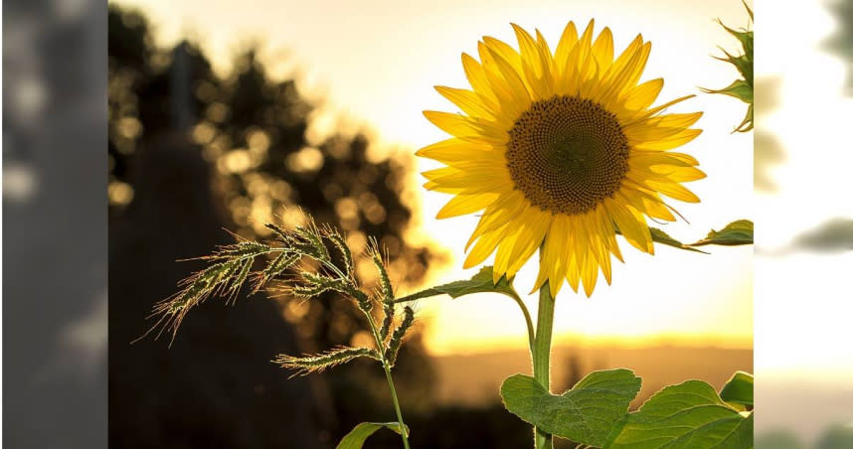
How far off is the flower disc at (561, 154) from whoever took this picture?
915 millimetres
How far away from the viewer does the sunflower seed center at (567, 154) sit?
915 millimetres
Any idea how far the sunflower seed center at (567, 154) is from the green leaf at (467, 287)?
124 millimetres
What distance is the green leaf at (467, 287) from the camera at?
859 millimetres
Guess how far the spot at (599, 232) is from the lens.
910 millimetres
